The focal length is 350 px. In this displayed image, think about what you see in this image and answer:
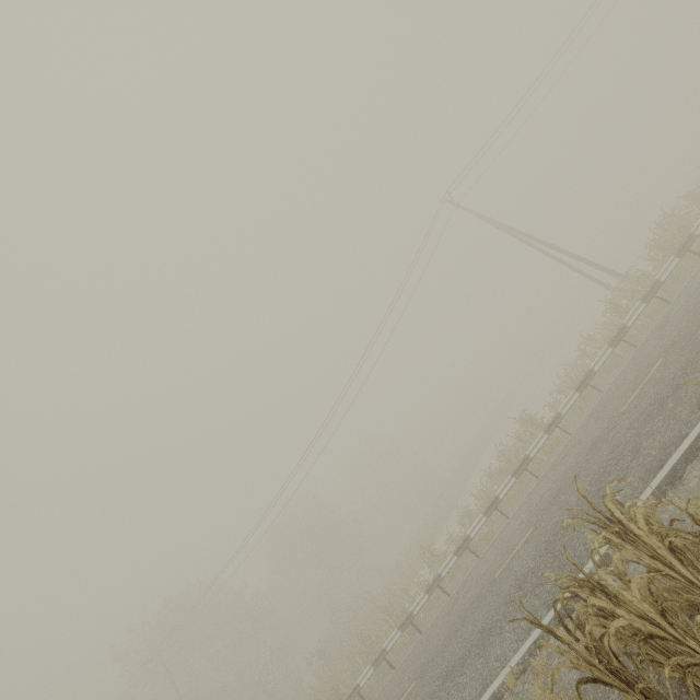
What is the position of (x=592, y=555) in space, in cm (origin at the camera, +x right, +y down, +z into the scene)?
(254, 215, 368)

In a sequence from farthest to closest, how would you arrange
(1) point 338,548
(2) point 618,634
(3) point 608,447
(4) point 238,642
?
(1) point 338,548
(4) point 238,642
(3) point 608,447
(2) point 618,634

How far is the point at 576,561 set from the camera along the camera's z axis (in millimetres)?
6887

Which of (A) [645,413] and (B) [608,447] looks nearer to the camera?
(A) [645,413]

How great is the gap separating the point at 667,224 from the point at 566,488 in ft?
42.0

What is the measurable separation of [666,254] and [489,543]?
1394 centimetres

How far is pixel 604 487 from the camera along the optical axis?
7.73 m

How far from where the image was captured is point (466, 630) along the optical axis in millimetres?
9492

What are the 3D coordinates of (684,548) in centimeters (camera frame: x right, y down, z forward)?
(369, 219, 387)

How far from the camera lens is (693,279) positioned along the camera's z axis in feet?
38.0

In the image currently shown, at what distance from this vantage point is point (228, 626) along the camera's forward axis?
3484cm

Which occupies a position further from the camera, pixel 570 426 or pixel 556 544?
pixel 570 426

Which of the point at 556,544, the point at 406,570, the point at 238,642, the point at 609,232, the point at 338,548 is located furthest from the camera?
the point at 609,232

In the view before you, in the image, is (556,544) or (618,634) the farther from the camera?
(556,544)

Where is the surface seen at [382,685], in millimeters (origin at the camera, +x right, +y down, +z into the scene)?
(1394, 14487, 15125)

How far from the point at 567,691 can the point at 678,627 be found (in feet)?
9.23

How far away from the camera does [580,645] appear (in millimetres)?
3520

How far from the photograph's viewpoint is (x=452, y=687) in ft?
26.7

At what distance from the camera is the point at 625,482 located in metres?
7.11
